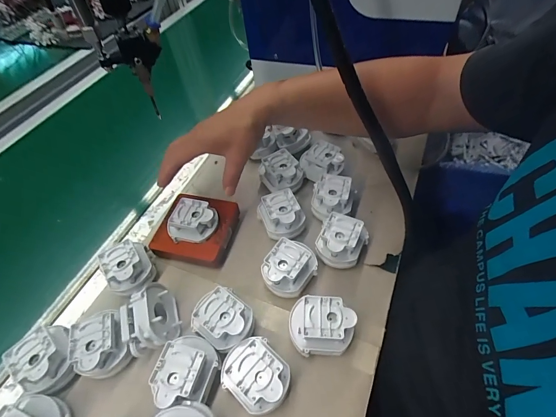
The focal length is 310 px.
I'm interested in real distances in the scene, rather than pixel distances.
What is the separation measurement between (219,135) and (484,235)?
0.29 metres

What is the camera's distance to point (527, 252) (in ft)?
0.71

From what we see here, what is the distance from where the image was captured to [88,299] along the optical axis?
0.42m

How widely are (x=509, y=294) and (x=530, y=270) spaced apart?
0.03 m

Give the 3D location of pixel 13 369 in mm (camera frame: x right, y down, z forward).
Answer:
(-273, 166, 322)

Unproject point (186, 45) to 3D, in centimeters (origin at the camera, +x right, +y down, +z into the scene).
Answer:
(-31.7, -56.5, 108.4)

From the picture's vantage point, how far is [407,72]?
363 millimetres

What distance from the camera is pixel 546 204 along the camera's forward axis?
213 millimetres

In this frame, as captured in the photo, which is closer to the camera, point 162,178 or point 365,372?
point 365,372

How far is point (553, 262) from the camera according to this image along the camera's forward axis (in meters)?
0.20

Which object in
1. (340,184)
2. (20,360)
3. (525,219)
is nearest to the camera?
(525,219)

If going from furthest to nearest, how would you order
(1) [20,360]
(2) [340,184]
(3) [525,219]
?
(2) [340,184]
(1) [20,360]
(3) [525,219]

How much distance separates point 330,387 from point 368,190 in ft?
0.96

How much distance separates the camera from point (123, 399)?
34.2cm

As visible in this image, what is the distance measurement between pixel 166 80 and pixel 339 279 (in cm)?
110.8

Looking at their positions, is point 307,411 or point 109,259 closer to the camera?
point 307,411

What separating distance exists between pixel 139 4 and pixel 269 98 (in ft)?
3.08

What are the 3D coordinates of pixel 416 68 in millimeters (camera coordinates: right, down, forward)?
(160, -161, 361)

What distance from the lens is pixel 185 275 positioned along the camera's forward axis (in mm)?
427

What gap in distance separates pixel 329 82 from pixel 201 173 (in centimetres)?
26.9

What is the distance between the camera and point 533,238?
21.3cm

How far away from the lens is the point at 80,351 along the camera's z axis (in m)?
0.33
